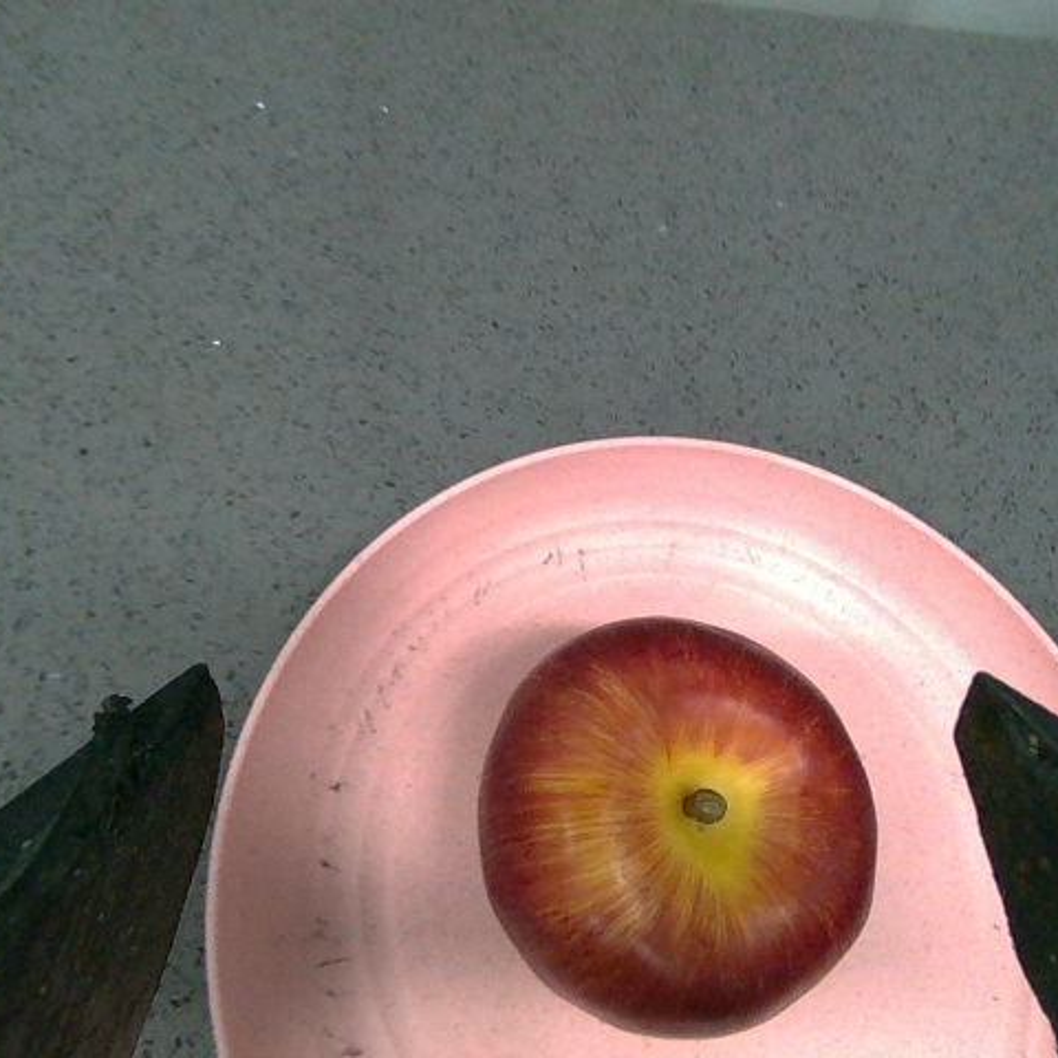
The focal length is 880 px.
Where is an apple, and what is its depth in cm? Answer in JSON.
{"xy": [677, 821], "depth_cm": 15.5}
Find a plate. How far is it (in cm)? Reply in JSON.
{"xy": [411, 730], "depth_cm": 22.1}
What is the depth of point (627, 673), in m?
0.164
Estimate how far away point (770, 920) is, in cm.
15.2
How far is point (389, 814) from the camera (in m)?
0.212
